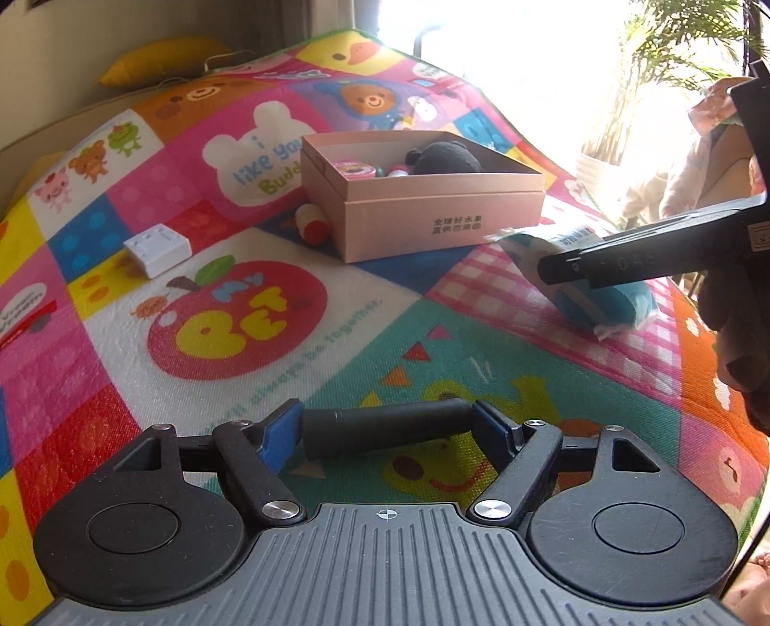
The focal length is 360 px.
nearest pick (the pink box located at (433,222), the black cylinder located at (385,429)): black cylinder
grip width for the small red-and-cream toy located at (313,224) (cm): 2.6
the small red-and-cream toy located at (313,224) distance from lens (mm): 296
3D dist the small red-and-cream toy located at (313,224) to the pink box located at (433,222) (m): 0.101
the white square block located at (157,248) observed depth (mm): 273
